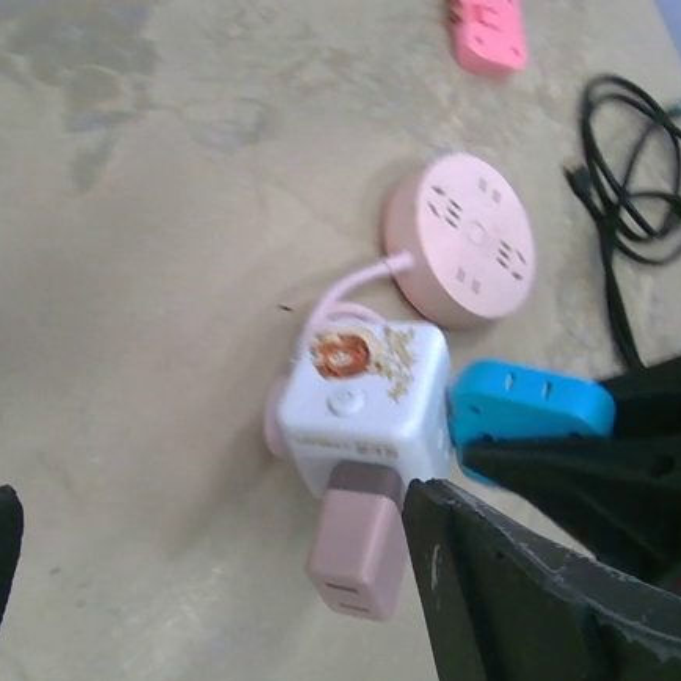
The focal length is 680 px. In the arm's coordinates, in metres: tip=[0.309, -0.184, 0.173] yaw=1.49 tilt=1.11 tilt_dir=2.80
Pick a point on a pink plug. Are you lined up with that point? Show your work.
Pink plug: pixel (358, 553)
Spot straight below the gripper: (62, 505)
Gap right in the picture ~ 0.076 m
Gap up in the picture ~ -0.016 m
Picture right, in the arm's axes = (cos(yaw), sin(yaw)) = (cos(1.49), sin(1.49)) = (0.081, 0.997)
Picture up, in the arm's axes = (-sin(yaw), cos(yaw)) = (-0.997, 0.081)
Move = gap right * picture right + gap up * picture up = 0.076 * (0.081, 0.997) + (-0.016) * (-0.997, 0.081) = (0.022, 0.074) m
Target = tip + move = (0.309, -0.184) + (0.022, 0.074) = (0.331, -0.110) m
Distance to move = sqrt(0.022**2 + 0.074**2) = 0.077 m
Lined up (within 0.02 m)? 0.077 >= 0.02, so no
